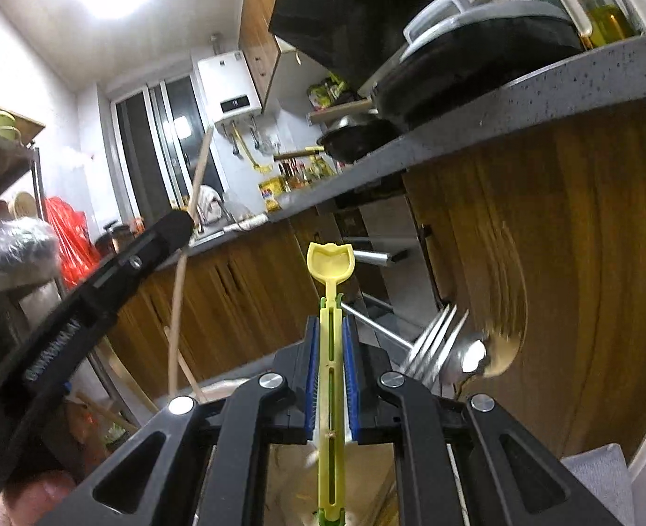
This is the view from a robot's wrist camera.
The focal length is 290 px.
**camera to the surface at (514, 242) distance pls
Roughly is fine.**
29 cm

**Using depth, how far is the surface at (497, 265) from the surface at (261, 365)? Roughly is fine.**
144 cm

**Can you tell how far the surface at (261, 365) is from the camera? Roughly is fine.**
152 cm

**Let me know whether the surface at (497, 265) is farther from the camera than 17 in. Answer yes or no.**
No

